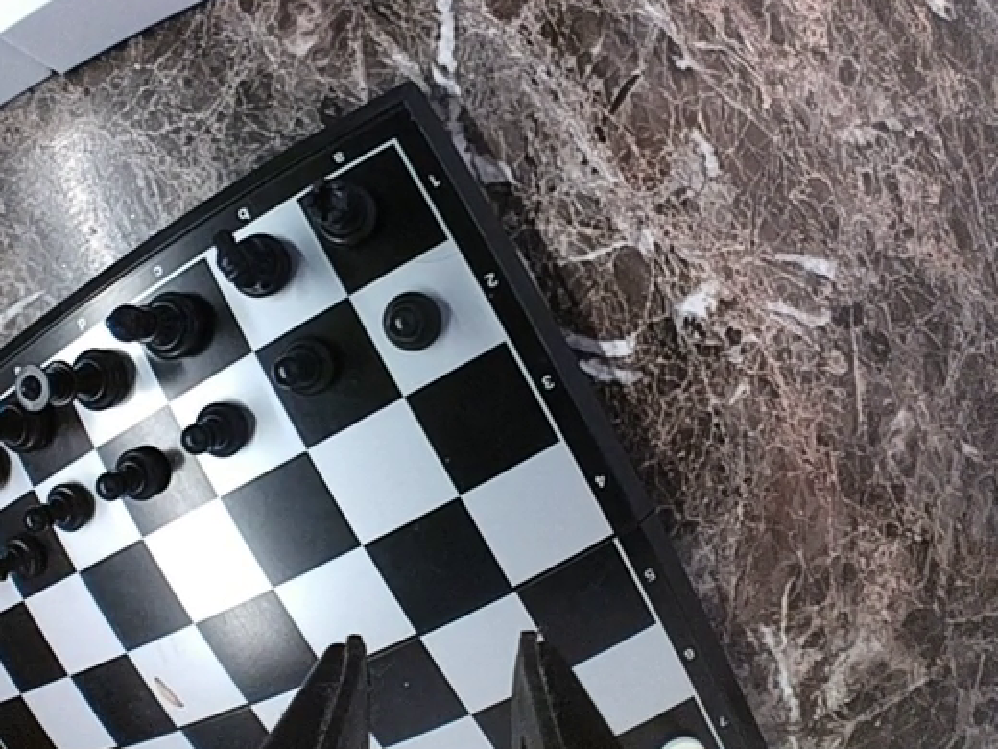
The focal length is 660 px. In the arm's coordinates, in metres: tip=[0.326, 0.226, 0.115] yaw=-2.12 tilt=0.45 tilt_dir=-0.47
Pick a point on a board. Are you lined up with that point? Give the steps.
Board: pixel (438, 507)
Spot straight below the gripper: (454, 523)
Gap right in the image ≈ -0.005 m
Gap up in the image ≈ 0.004 m
Image right, in the arm's axes = (cos(yaw), sin(yaw)) = (cos(-2.12), sin(-2.12)) = (-0.522, -0.853)
Image up, in the arm's axes = (-sin(yaw), cos(yaw)) = (0.853, -0.522)
Move = gap right × image right + gap up × image up = -0.005 × (-0.522, -0.853) + 0.004 × (0.853, -0.522) = (0.006, 0.002) m
Target = tip + move = (0.326, 0.226) + (0.006, 0.002) = (0.332, 0.228) m
Distance to move = √(0.006² + 0.002²) = 0.006 m
Lined up (within 0.02 m)? 0.006 < 0.02, so yes
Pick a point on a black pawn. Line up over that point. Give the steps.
Black pawn: pixel (223, 427)
Spot straight below the gripper: (454, 523)
Gap right in the image ≈ -0.063 m
Gap up in the image ≈ 0.027 m
Image right, in the arm's axes = (cos(yaw), sin(yaw)) = (cos(-2.12), sin(-2.12)) = (-0.522, -0.853)
Image up, in the arm's axes = (-sin(yaw), cos(yaw)) = (0.853, -0.522)
Move = gap right × image right + gap up × image up = -0.063 × (-0.522, -0.853) + 0.027 × (0.853, -0.522) = (0.056, 0.040) m
Target = tip + move = (0.326, 0.226) + (0.056, 0.040) = (0.382, 0.266) m
Distance to move = √(0.056² + 0.040²) = 0.069 m
Lined up already (within 0.02 m)? 0.069 ≥ 0.02, so no
